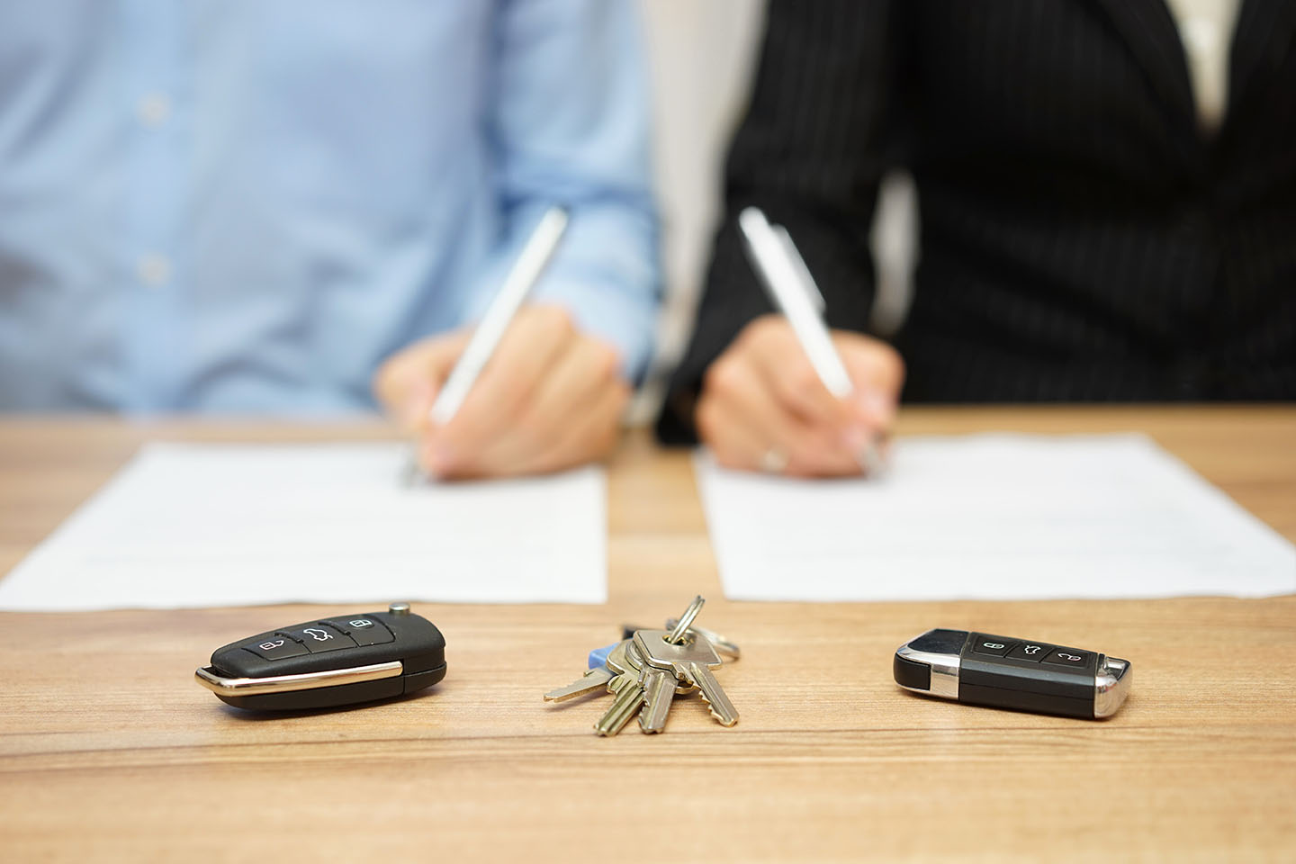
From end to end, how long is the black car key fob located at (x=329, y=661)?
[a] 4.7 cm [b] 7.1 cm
[b] 7.1 cm
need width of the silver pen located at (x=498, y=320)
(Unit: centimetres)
0.9 cm
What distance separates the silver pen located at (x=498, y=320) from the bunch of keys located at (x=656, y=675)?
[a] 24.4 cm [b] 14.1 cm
[a] 24.4 cm
